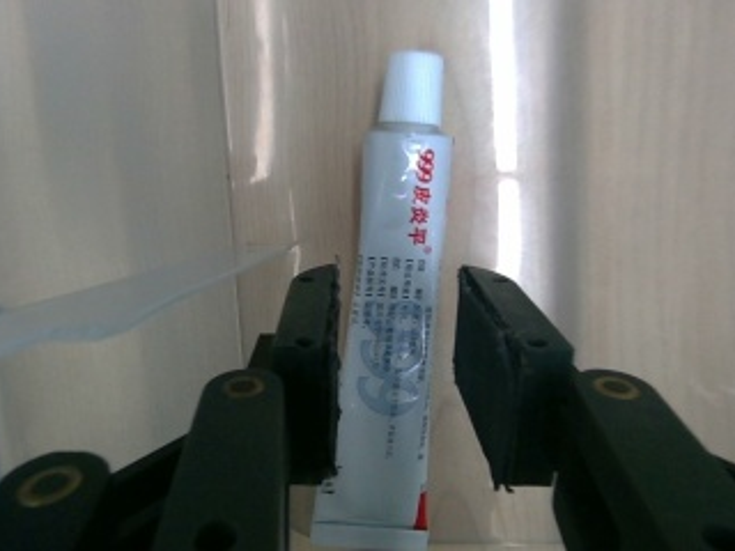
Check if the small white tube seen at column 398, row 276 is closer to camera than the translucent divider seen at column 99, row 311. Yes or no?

Yes.

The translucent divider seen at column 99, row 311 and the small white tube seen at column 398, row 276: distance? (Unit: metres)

Estimated: 0.098 m.

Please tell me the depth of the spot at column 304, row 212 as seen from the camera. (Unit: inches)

Approximately 5.4 in.

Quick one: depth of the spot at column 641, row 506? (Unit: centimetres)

5.1 cm from the camera.

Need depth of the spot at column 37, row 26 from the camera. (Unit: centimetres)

Estimated at 13.2 cm.

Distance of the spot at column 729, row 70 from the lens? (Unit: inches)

5.0 in from the camera.

